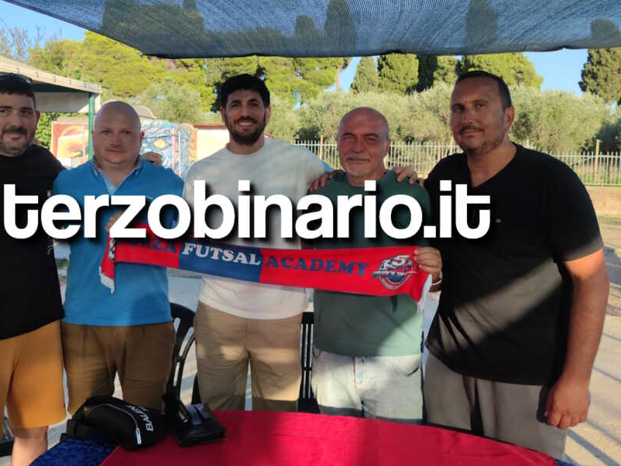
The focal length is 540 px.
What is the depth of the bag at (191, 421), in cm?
155.7
